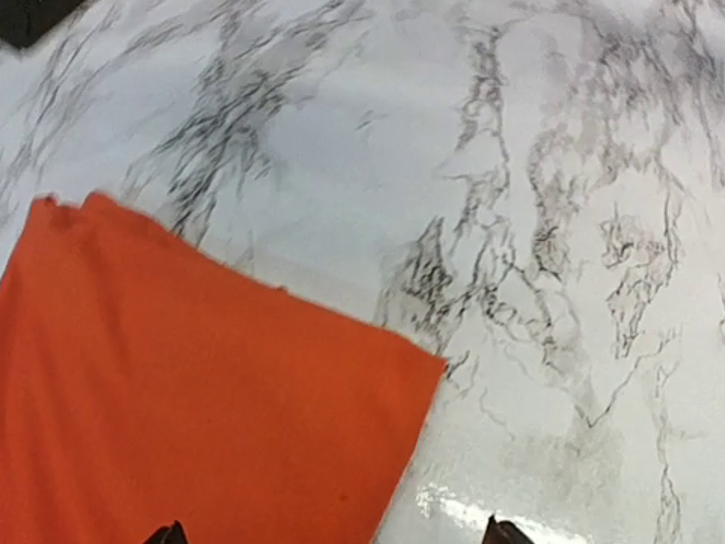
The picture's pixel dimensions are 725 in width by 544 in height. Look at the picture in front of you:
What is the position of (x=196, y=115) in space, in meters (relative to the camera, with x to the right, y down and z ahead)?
(-0.091, -0.088, 0.264)

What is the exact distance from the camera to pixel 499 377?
0.646 feet

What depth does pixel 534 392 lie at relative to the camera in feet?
0.634

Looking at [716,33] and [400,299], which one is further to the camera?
[716,33]

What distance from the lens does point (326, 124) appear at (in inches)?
9.95

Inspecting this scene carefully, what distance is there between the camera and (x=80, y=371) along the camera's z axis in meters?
0.185

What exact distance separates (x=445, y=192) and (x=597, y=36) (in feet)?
0.519

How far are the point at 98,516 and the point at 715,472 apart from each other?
0.831ft

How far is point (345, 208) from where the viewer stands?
0.232 metres

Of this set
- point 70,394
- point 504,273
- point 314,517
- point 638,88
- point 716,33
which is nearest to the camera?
point 314,517

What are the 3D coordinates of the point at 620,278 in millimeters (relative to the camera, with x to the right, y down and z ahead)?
(116, 2, 209)

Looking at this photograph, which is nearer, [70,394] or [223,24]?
[70,394]

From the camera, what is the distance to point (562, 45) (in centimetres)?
26.8

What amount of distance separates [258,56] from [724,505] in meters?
0.333

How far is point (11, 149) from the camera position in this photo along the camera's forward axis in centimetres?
27.2

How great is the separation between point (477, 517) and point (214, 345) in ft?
0.395

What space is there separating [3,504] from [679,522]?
11.13 inches

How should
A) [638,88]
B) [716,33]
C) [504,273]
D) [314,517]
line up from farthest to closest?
1. [716,33]
2. [638,88]
3. [504,273]
4. [314,517]

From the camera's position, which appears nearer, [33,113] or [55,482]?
[55,482]

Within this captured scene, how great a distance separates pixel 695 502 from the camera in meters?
0.168

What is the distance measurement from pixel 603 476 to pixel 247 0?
33.9 cm

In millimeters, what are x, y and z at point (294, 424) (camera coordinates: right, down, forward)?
(-24, 54, 175)

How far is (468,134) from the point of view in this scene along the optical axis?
24.4cm
